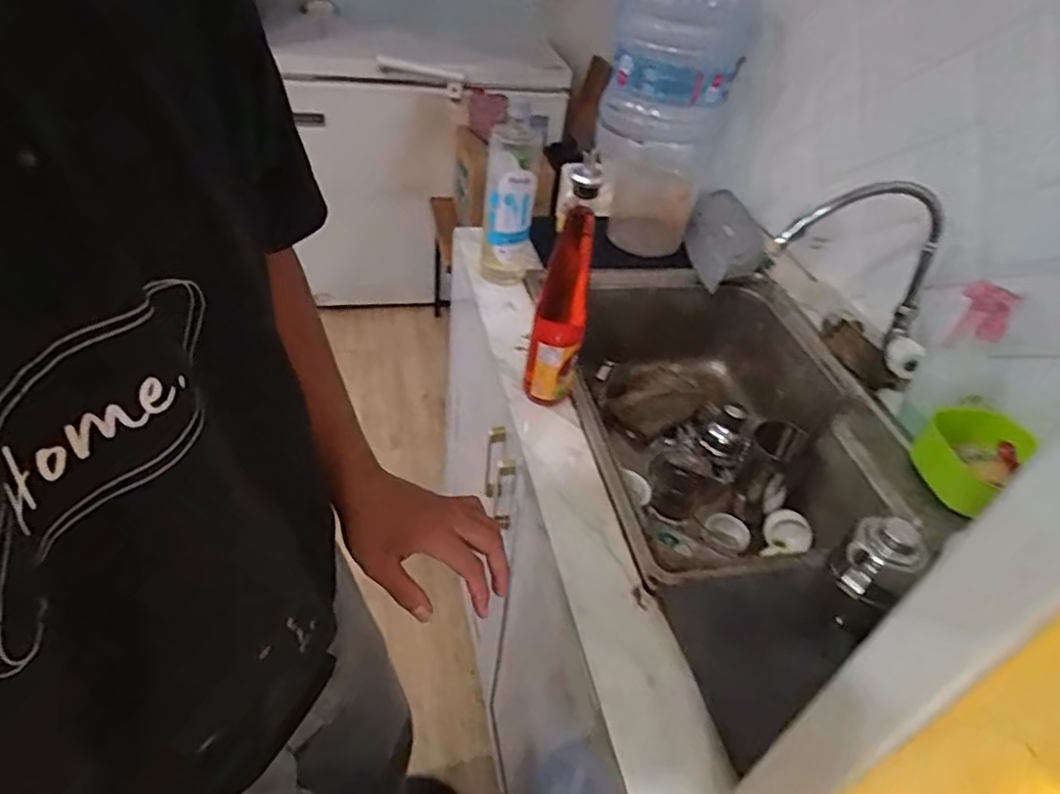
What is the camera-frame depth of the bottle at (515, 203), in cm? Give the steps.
Edge pixels: (518, 101), (502, 283)
Physical span parallel to the image plane ≈ 26.9 cm
Apparent span = √((518 − 502)² + (283 − 101)²) = 183 px
Focal length ≈ 650 px
Depth = focal length × physical span / apparent span = 650 × 26.9 / 183 = 95.5 cm
